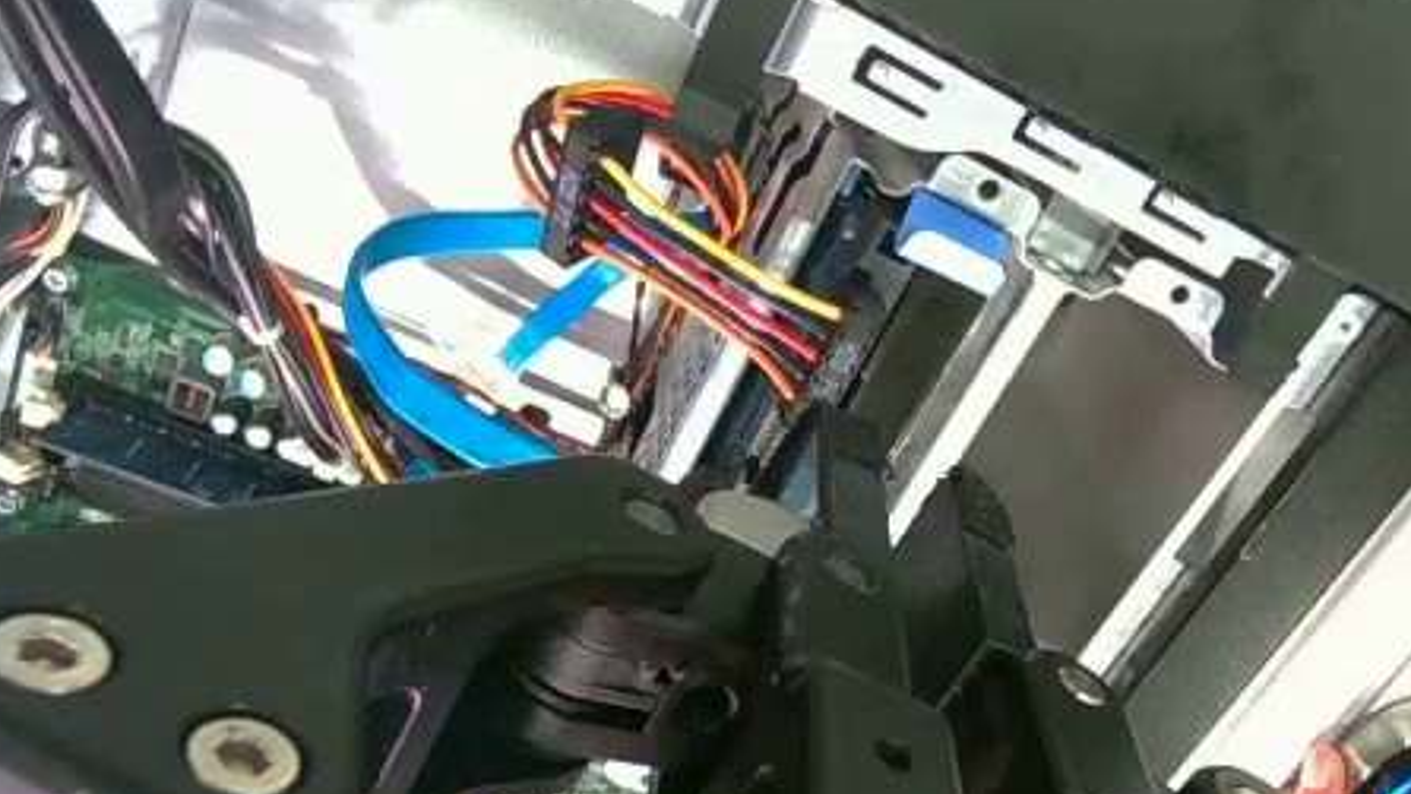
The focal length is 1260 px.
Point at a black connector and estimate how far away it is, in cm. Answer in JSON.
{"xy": [602, 134], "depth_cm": 19.3}
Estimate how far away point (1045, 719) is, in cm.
11.6
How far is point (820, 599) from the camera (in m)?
0.111
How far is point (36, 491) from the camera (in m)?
0.337
